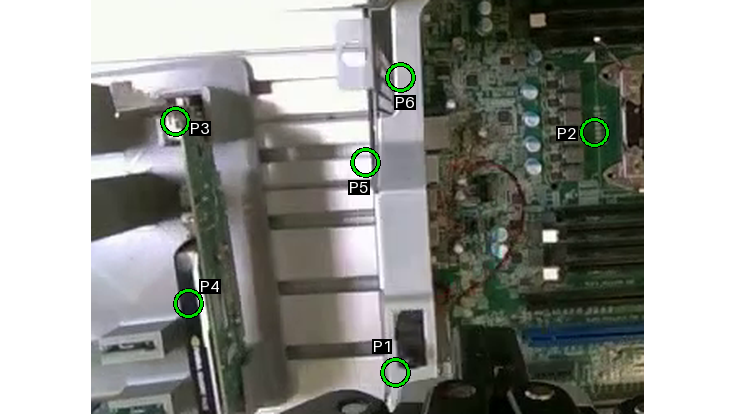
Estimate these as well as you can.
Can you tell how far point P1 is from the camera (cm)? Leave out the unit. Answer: 21.8
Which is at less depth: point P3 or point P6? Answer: point P6
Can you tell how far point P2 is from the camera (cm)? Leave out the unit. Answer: 34.8
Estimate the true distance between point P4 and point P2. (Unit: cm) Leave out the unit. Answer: 23.0
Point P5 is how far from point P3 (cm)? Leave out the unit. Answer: 11.8
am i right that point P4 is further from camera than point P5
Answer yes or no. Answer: No
